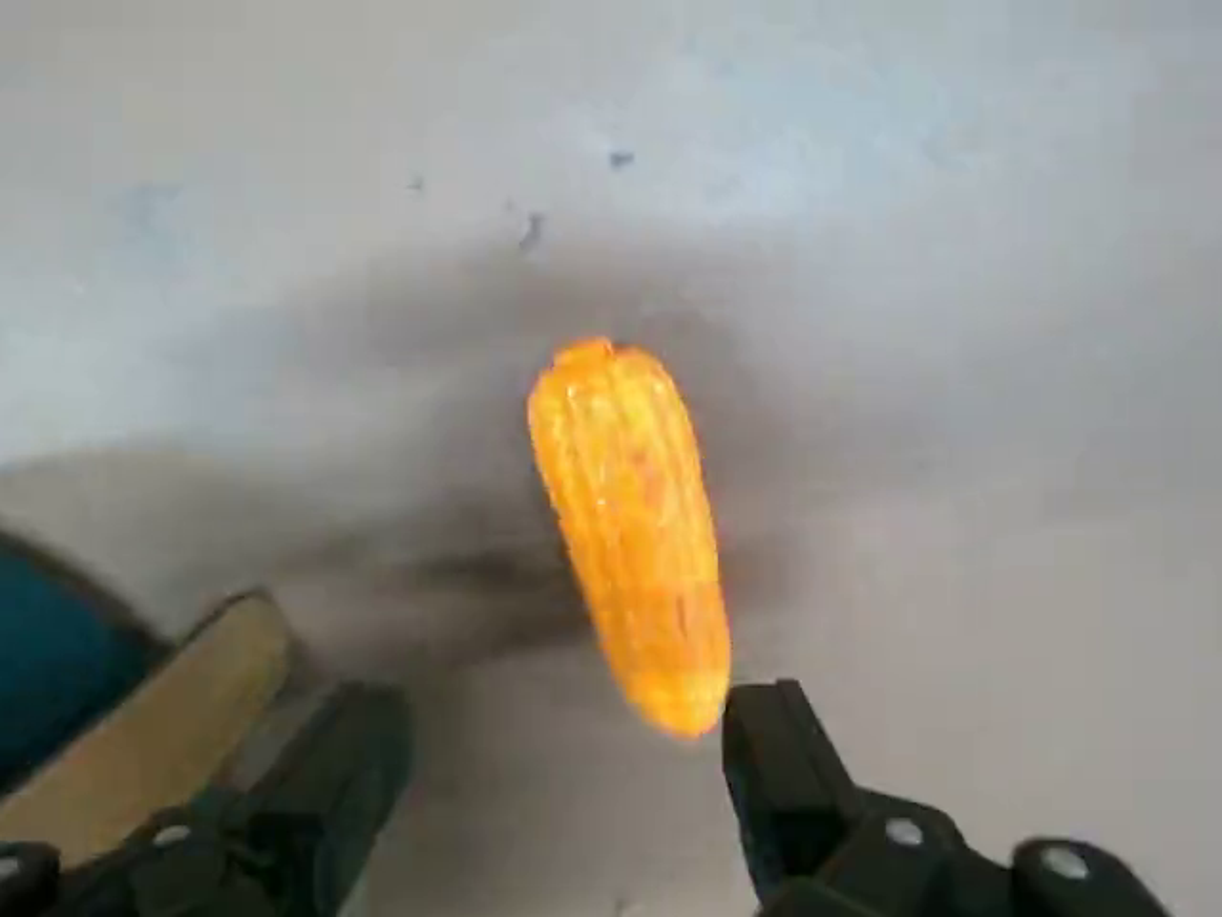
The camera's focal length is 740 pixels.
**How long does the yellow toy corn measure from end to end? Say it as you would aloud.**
Thirteen centimetres

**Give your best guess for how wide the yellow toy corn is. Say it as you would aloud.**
Four centimetres

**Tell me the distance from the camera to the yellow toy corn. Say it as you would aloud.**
Twenty centimetres

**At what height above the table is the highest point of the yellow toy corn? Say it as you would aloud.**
Four centimetres

